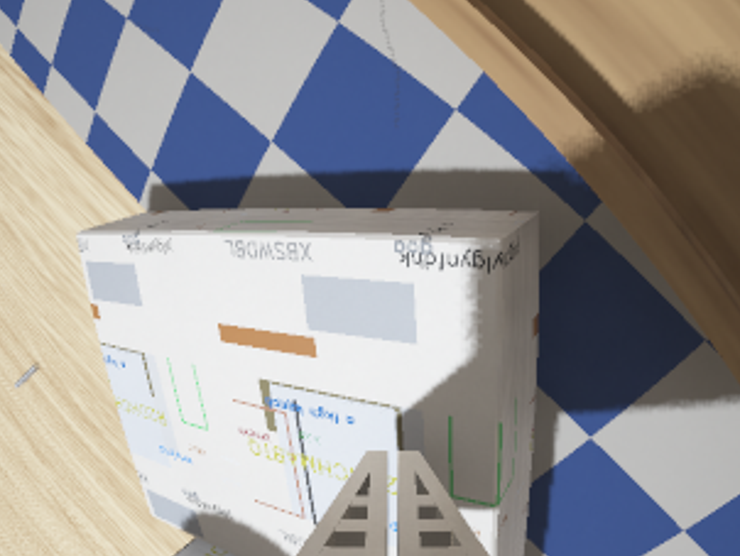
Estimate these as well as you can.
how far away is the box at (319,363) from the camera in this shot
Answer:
Looking through the camera, the box at (319,363) is about 10.7 centimetres away.
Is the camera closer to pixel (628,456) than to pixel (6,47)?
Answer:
yep
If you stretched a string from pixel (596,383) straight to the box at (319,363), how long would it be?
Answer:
As the crow flies, pixel (596,383) to the box at (319,363) is 5.5 centimetres.
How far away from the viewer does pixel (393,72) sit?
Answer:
The range from the camera to pixel (393,72) is 11.1 centimetres.
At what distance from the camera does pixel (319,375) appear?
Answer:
Along the camera's viewing axis, pixel (319,375) is 10.8 centimetres out.
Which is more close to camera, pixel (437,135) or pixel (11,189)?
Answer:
Between pixel (437,135) and pixel (11,189), the one that comes first in depth is pixel (437,135).
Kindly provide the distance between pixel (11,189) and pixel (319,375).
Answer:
The distance from pixel (11,189) to pixel (319,375) is 17.7 centimetres.
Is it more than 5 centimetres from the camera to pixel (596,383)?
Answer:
yep
